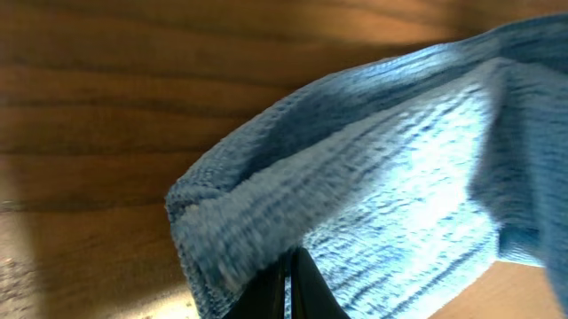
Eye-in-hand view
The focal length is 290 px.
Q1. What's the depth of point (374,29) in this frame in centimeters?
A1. Estimated at 10.7 cm.

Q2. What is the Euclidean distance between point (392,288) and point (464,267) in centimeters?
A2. Straight line: 5.1 cm.

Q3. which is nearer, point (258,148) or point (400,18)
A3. Point (258,148), I think.

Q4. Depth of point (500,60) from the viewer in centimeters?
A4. Depth: 13.3 cm.

